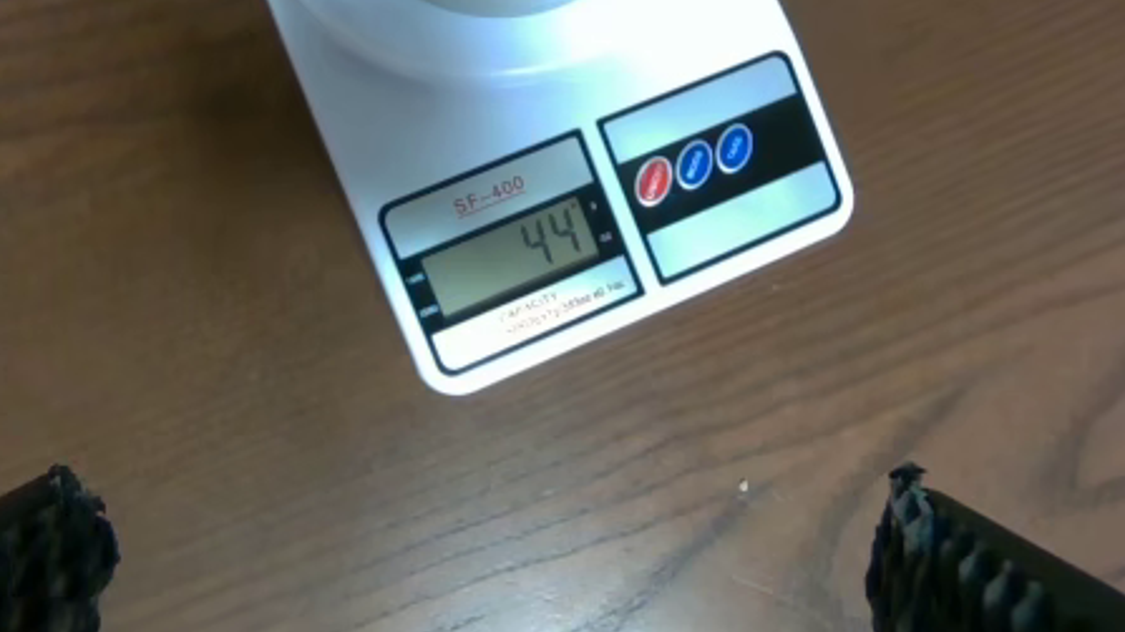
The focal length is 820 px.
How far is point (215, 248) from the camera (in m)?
0.260
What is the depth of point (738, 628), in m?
0.258
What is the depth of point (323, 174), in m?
0.266
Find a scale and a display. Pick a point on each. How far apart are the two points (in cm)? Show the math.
Scale: pixel (582, 147), depth ≈ 25.4 cm
Display: pixel (544, 242), depth ≈ 25.1 cm
Offset across the image ≈ 3.2 cm
Depth offset = 25.4 - 25.1 = 0.3 cm
Distance = √(offset across the image² + depth offset²) = √(3.2² + 0.3²) = 3.2 cm
